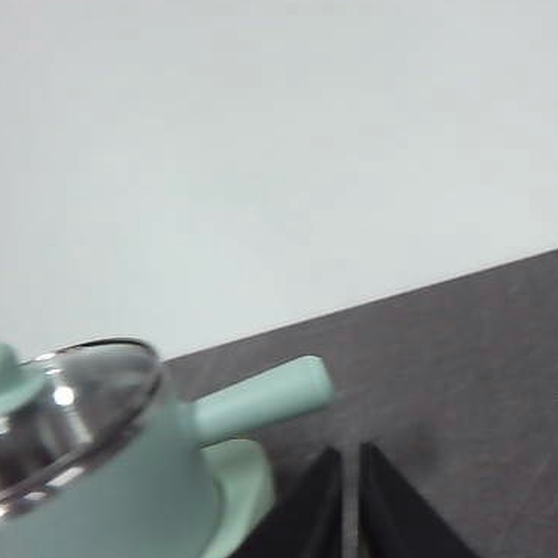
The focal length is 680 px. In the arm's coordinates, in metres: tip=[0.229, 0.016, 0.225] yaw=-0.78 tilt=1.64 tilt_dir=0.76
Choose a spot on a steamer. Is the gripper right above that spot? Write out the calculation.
Steamer: at (63, 526)
Where the gripper would land: below the picture
Error right in the picture: about -0.162 m
Error up in the picture: about 0.157 m
Picture right, in the arm's axes = (cos(yaw), sin(yaw)) = (cos(-0.78), sin(-0.78)) = (0.711, -0.703)
Picture up, in the arm's axes = (-sin(yaw), cos(yaw)) = (0.703, 0.711)
Move = error right * picture right + error up * picture up = -0.162 * (0.711, -0.703) + 0.157 * (0.703, 0.711) = (-0.005, 0.226) m
Target = tip + move = (0.229, 0.016) + (-0.005, 0.226) = (0.224, 0.242) m
Length of the move = sqrt((-0.005)^2 + 0.226^2) = 0.226 m
Lined up (within 0.02 m)? 0.226 >= 0.02, so no
